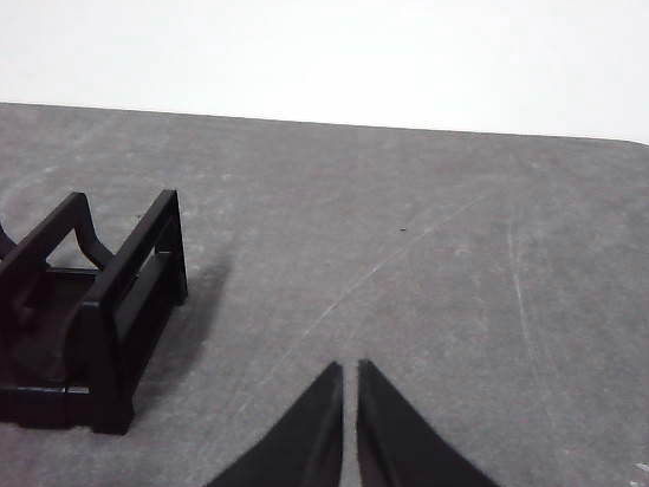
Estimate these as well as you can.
Q1. Which sits in front relative to the camera, the spot at (394, 264) or the spot at (382, 382)?
A1. The spot at (382, 382)

Q2. Given the spot at (583, 95) and the spot at (614, 346), return the one closer to the camera.
A2. The spot at (614, 346)

Q3. Estimate how far from the lens the spot at (250, 361) is.
A3. 12.3 inches

Q4. The spot at (408, 162) — depth?
A4. 23.8 inches

